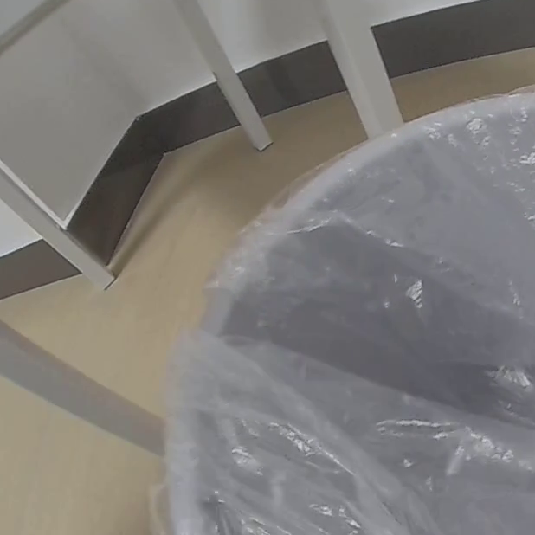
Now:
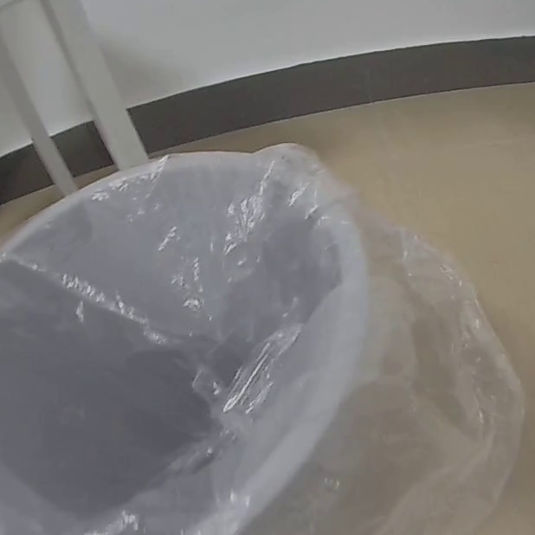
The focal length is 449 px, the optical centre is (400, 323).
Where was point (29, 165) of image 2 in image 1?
[206, 106]
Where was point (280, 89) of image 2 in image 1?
[491, 20]
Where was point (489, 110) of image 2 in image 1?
out of view
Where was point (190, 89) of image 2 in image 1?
[391, 20]
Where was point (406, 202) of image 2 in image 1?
out of view
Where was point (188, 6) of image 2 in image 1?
out of view
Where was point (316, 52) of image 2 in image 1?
out of view
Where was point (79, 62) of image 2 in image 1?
out of view
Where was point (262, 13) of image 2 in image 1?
out of view
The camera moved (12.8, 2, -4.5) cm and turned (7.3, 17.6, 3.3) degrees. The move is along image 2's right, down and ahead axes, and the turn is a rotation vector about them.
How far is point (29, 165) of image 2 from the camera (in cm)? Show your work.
In image 1: (206, 106)
Lens distortion: too large to triangulate
Estimated depth: about 67.1 cm
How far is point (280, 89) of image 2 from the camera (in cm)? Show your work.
In image 1: (491, 20)
Lens distortion: too large to triangulate
Estimated depth: about 71.8 cm
